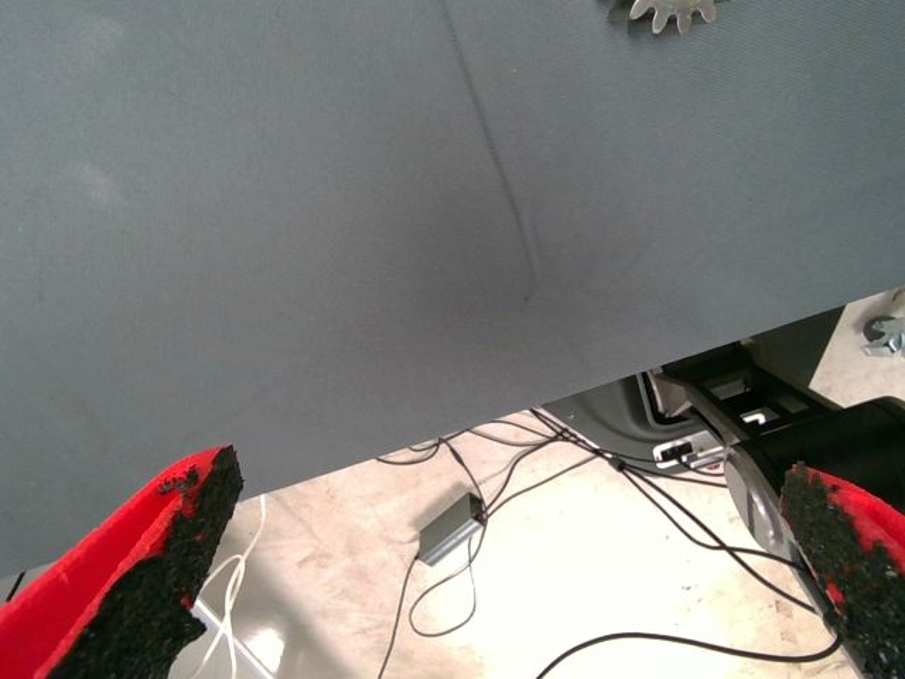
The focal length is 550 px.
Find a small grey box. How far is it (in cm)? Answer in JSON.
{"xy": [460, 522], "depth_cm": 149.6}
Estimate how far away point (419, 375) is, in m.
0.301
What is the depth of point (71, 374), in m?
0.288
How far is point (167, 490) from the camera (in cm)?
8.0
